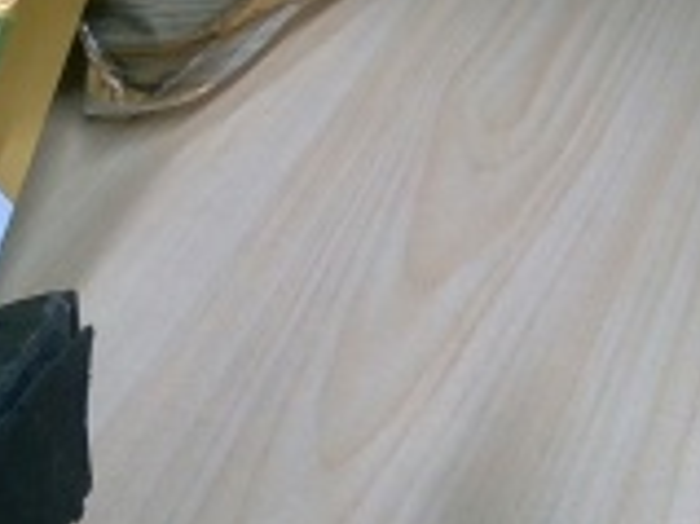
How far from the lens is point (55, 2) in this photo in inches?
7.30

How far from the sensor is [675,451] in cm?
17.3

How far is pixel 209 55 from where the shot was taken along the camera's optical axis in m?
0.219

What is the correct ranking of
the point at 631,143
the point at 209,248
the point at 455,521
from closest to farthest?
the point at 455,521 < the point at 209,248 < the point at 631,143

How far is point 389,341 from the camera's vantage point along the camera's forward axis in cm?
18.3

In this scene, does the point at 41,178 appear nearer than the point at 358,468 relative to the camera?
No

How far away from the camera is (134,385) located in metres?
0.172

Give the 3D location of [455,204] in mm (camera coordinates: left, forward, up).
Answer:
(-22, 206, 12)

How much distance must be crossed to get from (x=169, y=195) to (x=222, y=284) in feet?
0.085

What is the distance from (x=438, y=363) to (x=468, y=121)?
0.067m

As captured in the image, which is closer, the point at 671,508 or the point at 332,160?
the point at 671,508

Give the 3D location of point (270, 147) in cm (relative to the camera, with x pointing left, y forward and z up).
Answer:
(1.8, 21.3, 2.5)

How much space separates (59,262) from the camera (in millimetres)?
189

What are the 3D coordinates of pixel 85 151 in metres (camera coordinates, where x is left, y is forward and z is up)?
(0.058, 0.207, 0.024)

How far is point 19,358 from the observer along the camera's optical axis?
83mm

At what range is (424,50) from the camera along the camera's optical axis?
237 millimetres

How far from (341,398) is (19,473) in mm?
100

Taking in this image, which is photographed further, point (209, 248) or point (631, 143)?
point (631, 143)

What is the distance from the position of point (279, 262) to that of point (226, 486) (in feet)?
0.164

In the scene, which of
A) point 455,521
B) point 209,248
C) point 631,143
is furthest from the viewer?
point 631,143

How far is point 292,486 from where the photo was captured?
0.163m

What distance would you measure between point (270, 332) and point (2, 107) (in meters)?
0.065
